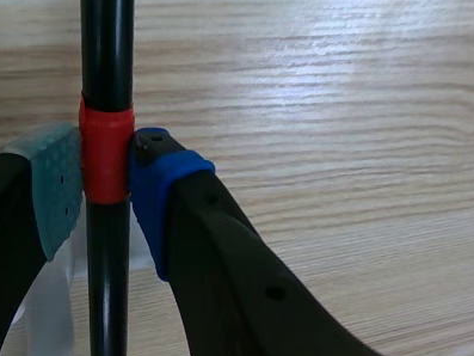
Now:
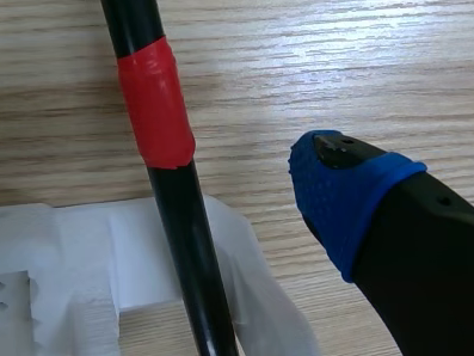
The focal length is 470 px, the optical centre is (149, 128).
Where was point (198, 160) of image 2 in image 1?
hidden
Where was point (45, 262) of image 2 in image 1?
hidden
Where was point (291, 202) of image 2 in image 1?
[244, 169]
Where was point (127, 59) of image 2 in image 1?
moved
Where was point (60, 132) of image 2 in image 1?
[17, 94]
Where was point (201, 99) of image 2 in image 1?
[151, 65]
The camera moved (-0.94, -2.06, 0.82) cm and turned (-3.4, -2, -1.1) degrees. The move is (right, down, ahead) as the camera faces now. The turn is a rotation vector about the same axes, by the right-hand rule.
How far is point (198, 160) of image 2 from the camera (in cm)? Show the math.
Match in image 1: hidden, so can't triangulate
Depth ≈ 15.1 cm
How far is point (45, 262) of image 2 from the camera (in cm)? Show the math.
Match in image 1: hidden, so can't triangulate
Depth ≈ 12.5 cm
